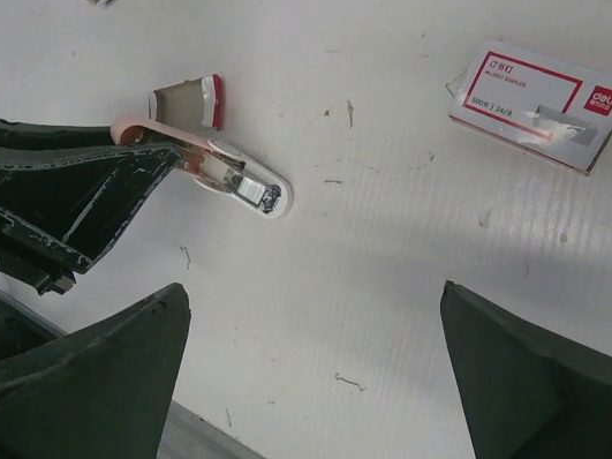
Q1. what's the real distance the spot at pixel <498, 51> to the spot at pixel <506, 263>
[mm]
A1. about 98 mm

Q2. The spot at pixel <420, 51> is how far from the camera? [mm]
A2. about 237 mm

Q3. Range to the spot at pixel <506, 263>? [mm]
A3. about 213 mm

